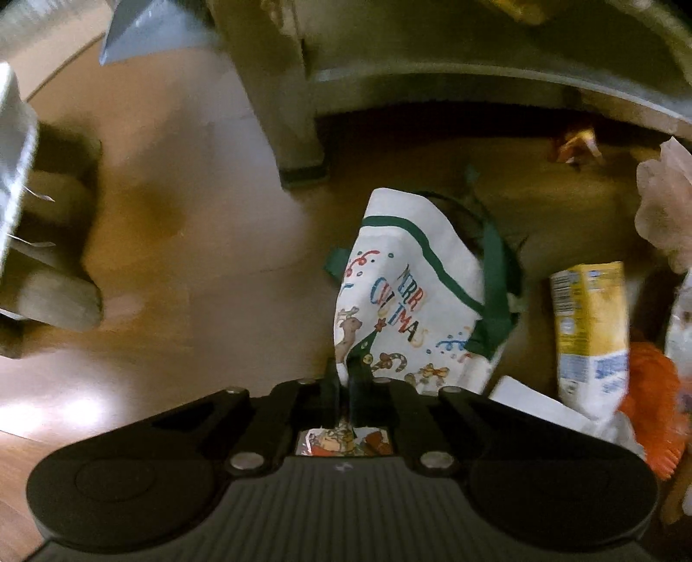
the spot at pixel (439, 482) further from lens than the frame leg at pixel (290, 107)
Reply YES or NO.
NO
How far does the camera sit from the yellow drink carton at pixel (591, 329) (millimeters)? Leave out the unit.
167
Compare the spot at pixel (457, 281) with the spot at pixel (153, 272): which one is closer to the camera?
spot at pixel (457, 281)
How far from the camera would you say the spot at pixel (575, 389) is (millimeters)? Leave out the unit.
176
How far back from the lens is the spot at pixel (587, 156) (millimeters)? Leave out the unit.
225
Please compute the straight-line distance between the yellow drink carton at pixel (591, 329) and the frame leg at pixel (290, 107). Use millimeters. Leave out the unit.
239
dist the spot at pixel (575, 389) to the spot at pixel (439, 482) (millimeters)? Leave out the unit.
195
